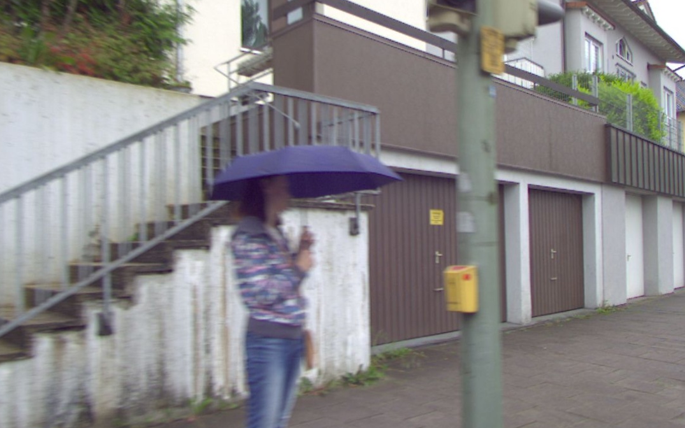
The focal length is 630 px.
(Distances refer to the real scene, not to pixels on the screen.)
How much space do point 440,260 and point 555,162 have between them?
328 cm

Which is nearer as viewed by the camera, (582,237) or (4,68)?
(4,68)

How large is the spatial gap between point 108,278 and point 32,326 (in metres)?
0.55

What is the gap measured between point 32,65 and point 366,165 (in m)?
3.78

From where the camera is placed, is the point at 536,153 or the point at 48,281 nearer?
the point at 48,281

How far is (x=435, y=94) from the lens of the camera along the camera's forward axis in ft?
27.2

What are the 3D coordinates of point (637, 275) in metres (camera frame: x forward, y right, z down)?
(14.84, 6.79, 1.37)

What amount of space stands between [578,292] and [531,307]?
7.73ft

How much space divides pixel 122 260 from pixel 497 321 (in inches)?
271

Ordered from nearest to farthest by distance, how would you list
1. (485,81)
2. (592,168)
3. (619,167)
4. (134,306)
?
(485,81) < (134,306) < (592,168) < (619,167)

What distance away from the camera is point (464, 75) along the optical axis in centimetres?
289

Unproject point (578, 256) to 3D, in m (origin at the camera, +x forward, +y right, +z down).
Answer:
(12.08, 4.42, 0.79)

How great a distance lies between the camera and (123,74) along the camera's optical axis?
576 centimetres

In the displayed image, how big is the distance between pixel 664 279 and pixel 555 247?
5617mm

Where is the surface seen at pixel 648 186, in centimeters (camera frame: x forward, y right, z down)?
(1452, 685, -58)

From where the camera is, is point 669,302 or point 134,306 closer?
point 134,306

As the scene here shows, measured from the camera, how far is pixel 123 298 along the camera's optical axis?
4337 millimetres

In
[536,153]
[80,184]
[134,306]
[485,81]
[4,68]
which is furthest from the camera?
[536,153]

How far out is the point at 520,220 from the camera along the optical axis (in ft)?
33.2

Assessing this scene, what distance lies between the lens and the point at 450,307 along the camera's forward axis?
29.2 ft

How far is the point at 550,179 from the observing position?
35.4 ft

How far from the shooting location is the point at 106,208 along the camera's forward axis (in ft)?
13.9

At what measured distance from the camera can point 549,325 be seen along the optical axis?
961 cm
